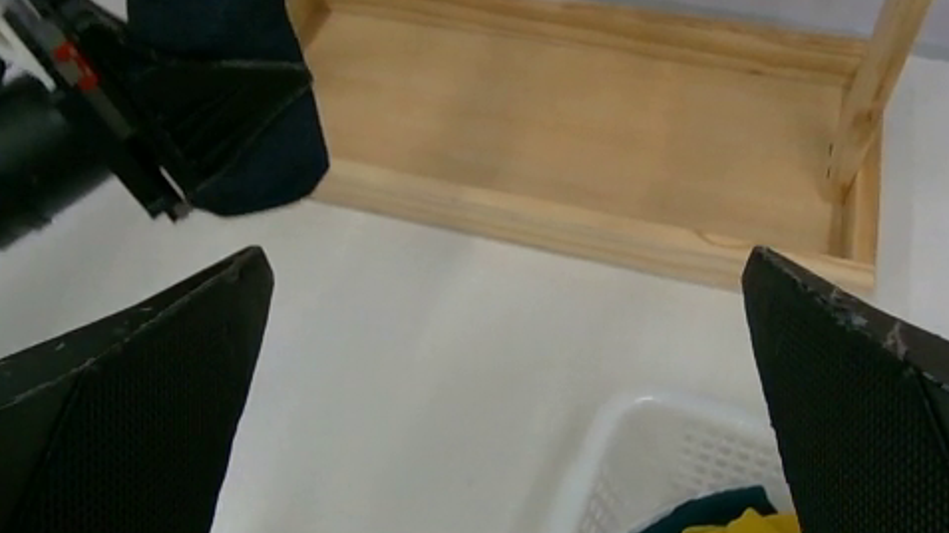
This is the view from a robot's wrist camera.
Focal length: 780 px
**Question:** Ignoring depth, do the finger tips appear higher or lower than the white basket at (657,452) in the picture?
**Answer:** Higher

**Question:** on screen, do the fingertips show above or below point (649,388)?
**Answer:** Above

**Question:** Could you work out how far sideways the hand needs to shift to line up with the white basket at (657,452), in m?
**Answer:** Right 0.08 metres

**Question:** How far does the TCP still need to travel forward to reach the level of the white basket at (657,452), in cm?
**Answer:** About 8 centimetres

